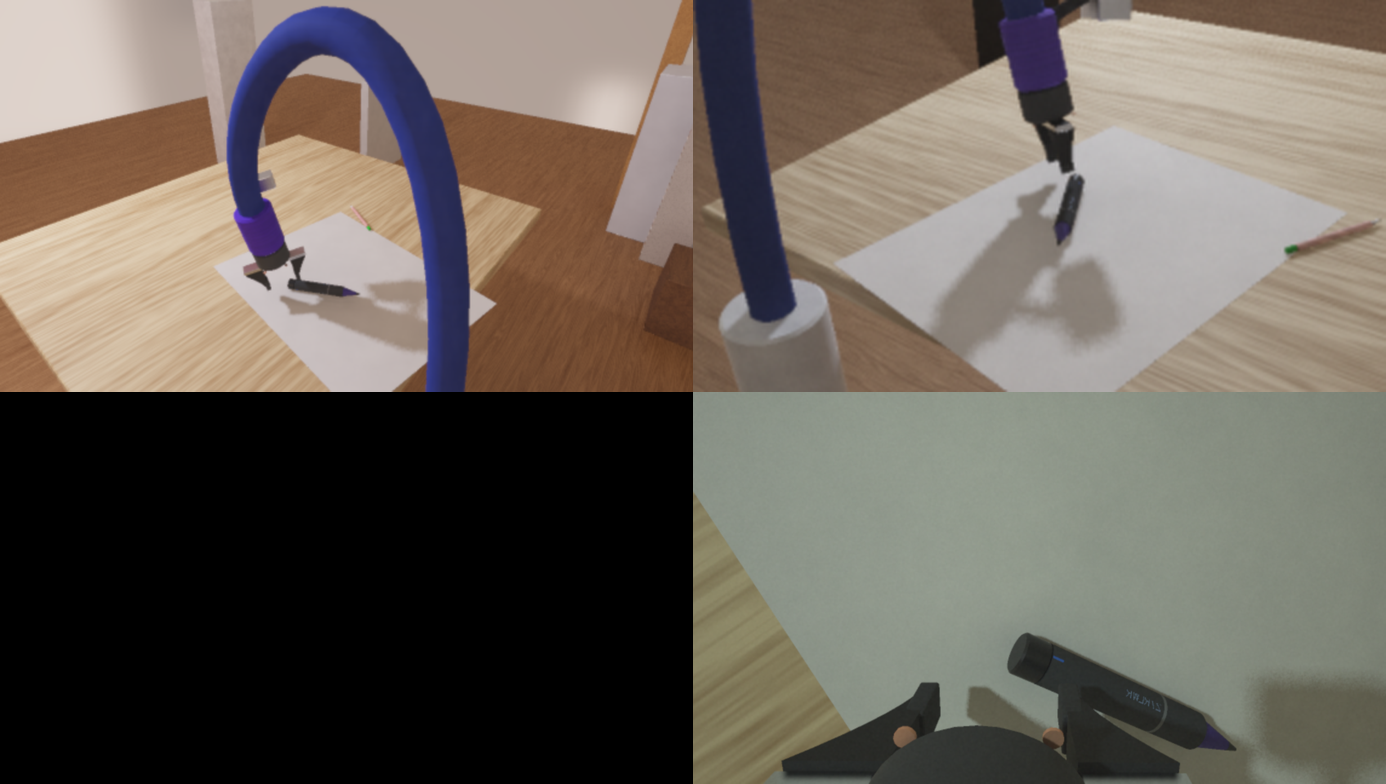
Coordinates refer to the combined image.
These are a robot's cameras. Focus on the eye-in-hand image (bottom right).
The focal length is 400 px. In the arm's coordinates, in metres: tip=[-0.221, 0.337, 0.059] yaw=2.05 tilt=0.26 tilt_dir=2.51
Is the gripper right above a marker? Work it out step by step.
Marker: at (1113, 694)
Where the gripper would land: (990, 677)
Error right in the image ≈ 0.050 m
Error up in the image ≈ -0.005 m
Image right, in the arm's axes = (cos(yaw), sin(yaw)) = (cos(2.05), sin(2.05)) = (-0.461, 0.887)
Image up, in the arm's axes = (-sin(yaw), cos(yaw)) = (-0.887, -0.461)
Move = error right · image right + error up · image up = 0.050 · (-0.461, 0.887) + (-0.005) · (-0.887, -0.461) = (-0.019, 0.047) m
New position = tip + move = (-0.221, 0.337) + (-0.019, 0.047) = (-0.240, 0.384) m
Length of the move = √((-0.019)² + 0.047²) = 0.051 m
Lined up (within 0.02 m)? 0.051 ≥ 0.02, so no
